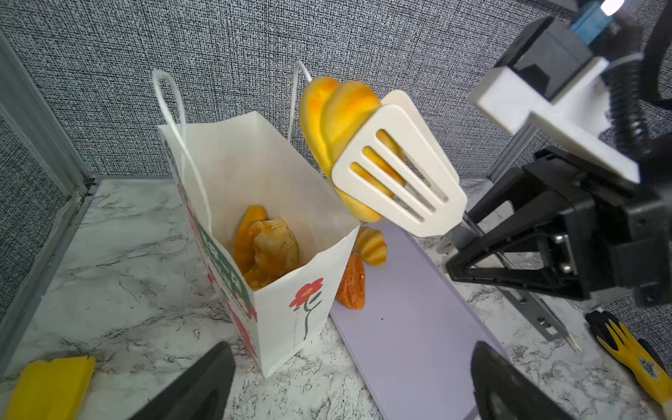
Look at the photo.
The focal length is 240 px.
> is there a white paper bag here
Yes
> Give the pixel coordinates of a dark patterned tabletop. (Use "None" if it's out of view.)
None
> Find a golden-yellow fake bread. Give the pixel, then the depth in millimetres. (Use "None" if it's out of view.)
(331, 118), 142 mm
